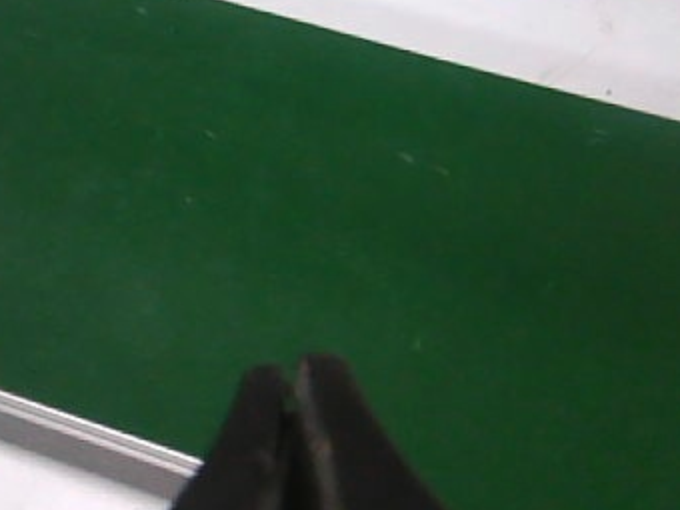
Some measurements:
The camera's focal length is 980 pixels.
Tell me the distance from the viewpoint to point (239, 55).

Around 32.3 cm

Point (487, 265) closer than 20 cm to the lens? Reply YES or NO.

NO

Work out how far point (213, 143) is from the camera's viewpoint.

Around 30.8 cm

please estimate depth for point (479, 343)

Around 28.2 cm

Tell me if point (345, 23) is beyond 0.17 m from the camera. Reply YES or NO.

YES

